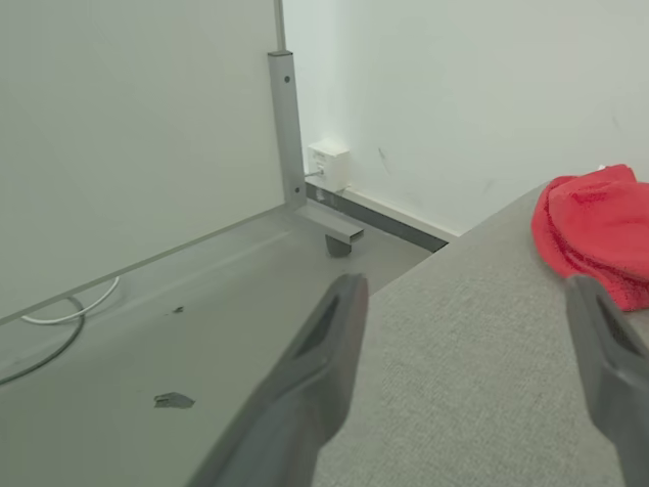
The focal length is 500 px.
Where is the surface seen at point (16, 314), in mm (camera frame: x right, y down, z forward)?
(-443, 107, 835)

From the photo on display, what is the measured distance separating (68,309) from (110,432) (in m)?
0.32

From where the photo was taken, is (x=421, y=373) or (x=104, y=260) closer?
(x=421, y=373)

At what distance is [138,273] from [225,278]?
0.15 m

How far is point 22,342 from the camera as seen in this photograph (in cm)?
87.8

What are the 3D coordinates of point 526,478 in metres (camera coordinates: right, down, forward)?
(0.099, 0.118, 0.227)

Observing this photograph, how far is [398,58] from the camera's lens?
94.5cm

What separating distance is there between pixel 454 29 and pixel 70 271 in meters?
0.73

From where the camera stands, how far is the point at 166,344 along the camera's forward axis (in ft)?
2.83

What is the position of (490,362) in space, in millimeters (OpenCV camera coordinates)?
(99, 73, 288)

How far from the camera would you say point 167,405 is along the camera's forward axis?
743 millimetres

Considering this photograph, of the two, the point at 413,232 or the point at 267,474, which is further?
the point at 413,232

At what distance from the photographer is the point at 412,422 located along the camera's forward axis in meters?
0.27

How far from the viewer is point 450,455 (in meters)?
0.25

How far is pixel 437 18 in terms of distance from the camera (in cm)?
85.3

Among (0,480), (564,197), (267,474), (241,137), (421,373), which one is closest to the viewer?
(267,474)

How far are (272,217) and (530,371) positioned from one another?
0.95 metres

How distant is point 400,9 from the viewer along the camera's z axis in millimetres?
905

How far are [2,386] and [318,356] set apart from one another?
0.86 m

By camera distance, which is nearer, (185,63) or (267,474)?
(267,474)

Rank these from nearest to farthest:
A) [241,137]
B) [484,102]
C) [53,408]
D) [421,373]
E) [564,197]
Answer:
[421,373]
[564,197]
[53,408]
[484,102]
[241,137]

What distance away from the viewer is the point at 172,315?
3.069 feet

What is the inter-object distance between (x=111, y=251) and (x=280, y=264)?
30.0 cm
